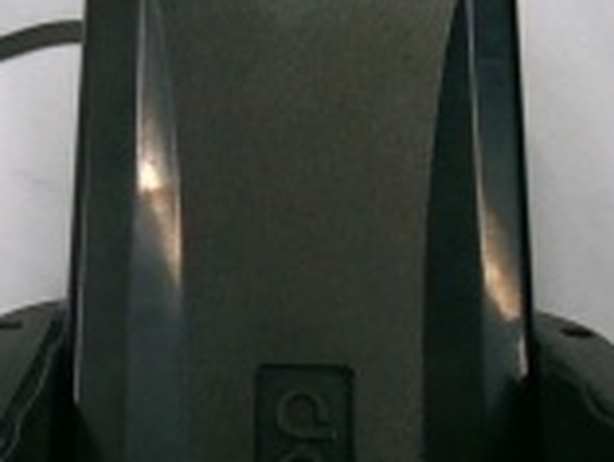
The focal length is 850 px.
Q1. What is the depth value of the surface at (x=48, y=95)? Tell me briefly.
A1. Roughly 118 mm.

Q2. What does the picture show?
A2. A close-up of a dark object with glossy sides and a matte middle, set between two black gripper fingers over a pale surface.

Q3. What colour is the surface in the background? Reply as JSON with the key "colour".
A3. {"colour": "light grey"}

